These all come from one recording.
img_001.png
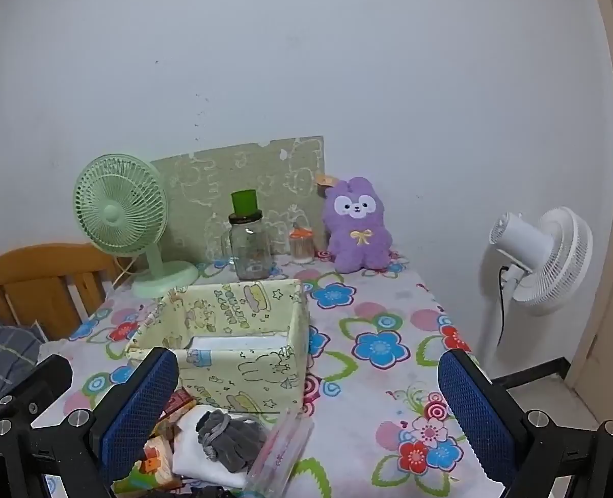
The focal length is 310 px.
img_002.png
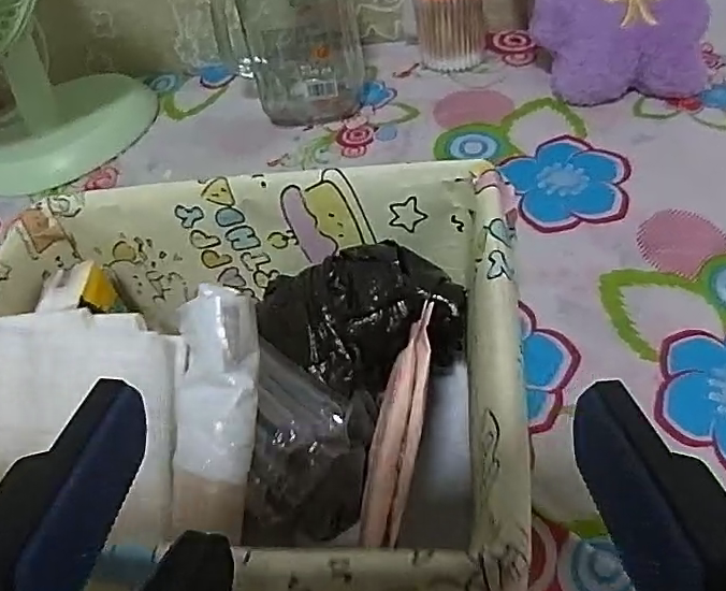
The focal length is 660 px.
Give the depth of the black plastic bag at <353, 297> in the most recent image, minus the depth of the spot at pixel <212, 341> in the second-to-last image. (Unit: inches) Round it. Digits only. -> -9
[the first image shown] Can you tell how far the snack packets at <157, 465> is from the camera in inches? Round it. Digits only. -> 9
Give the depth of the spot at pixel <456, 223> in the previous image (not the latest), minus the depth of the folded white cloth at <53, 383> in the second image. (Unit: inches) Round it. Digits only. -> 23
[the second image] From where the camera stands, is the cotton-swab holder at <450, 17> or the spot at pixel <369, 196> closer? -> spot at pixel <369, 196>
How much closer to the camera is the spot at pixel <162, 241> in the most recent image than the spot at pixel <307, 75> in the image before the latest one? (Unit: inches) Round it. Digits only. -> 15
